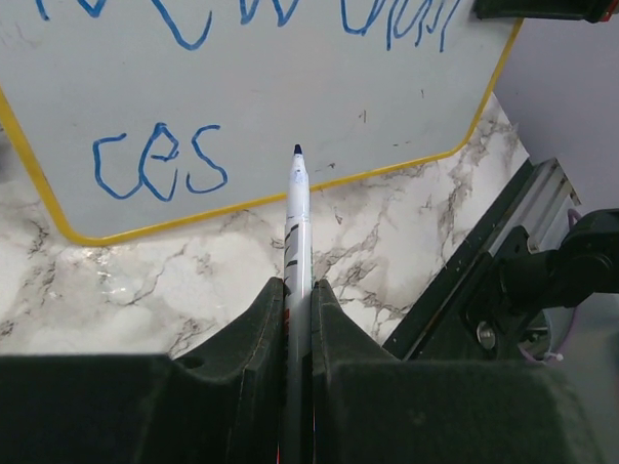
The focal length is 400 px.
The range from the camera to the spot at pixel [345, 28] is 21.0cm.
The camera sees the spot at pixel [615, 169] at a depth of 60.5cm.
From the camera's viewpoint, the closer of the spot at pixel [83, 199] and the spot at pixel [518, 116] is the spot at pixel [83, 199].
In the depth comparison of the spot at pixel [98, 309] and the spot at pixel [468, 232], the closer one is the spot at pixel [98, 309].
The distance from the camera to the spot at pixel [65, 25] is 15.4cm.
